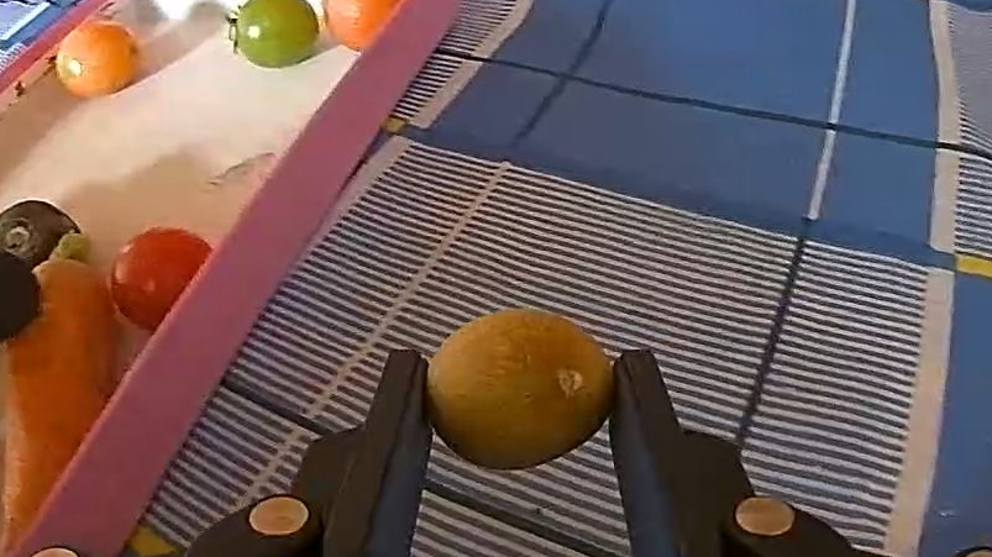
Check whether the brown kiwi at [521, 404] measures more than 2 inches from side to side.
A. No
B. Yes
A
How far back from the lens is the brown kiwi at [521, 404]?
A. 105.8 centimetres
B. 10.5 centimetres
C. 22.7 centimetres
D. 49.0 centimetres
B
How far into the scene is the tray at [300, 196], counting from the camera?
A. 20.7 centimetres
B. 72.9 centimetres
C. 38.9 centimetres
A
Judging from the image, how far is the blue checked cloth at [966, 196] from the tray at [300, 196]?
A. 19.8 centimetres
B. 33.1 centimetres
A
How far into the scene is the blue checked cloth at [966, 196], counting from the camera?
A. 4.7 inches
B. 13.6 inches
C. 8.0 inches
C
